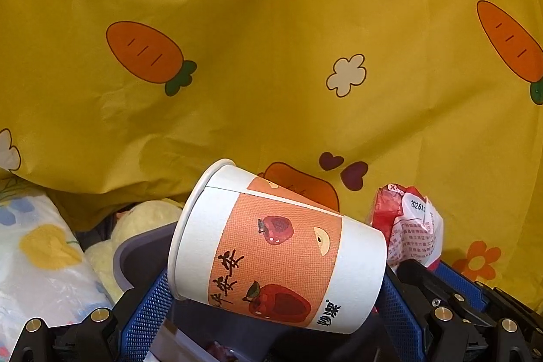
open gripper how much for the paper cup @ (x=254, y=249)?
Answer:
2.1 inches.
Depth check: which is nearer the camera, the red-and-white plastic bag @ (x=410, y=223) or the yellow carrot-print cloth @ (x=102, y=57)?
Answer:
The red-and-white plastic bag.
What's the camera's distance to the paper cup @ (x=254, y=249)?
Answer:
3.6 inches.
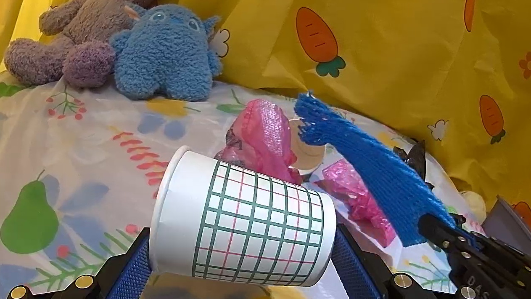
open gripper how much for the checked paper cup @ (x=224, y=221)?
Answer:
2.0 inches.
Depth check: which is nearer the camera, the flowered sheet @ (x=33, y=185) or the checked paper cup @ (x=224, y=221)?
Answer:
The checked paper cup.
What's the camera's distance to the green grid @ (x=201, y=268)?
Answer:
3.9 inches.
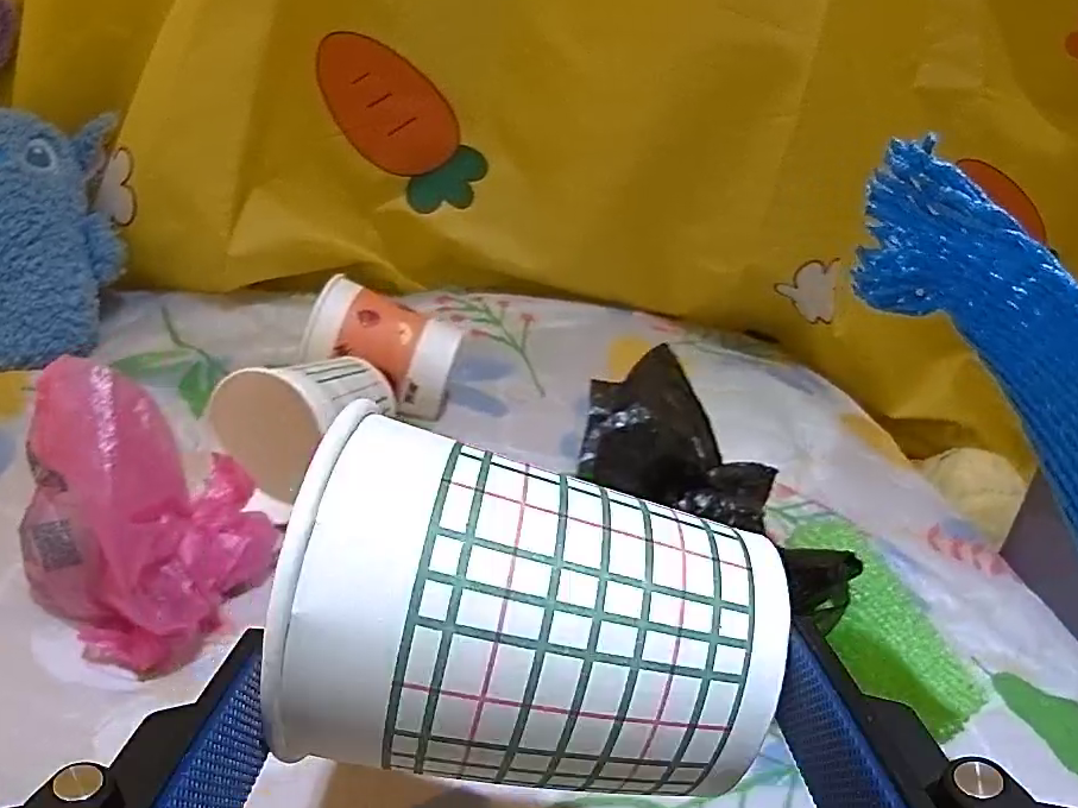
Depth check: which is nearer the camera, the checked paper cup @ (x=467, y=617) or the green textured strip @ (x=896, y=655)?
Answer:
The checked paper cup.
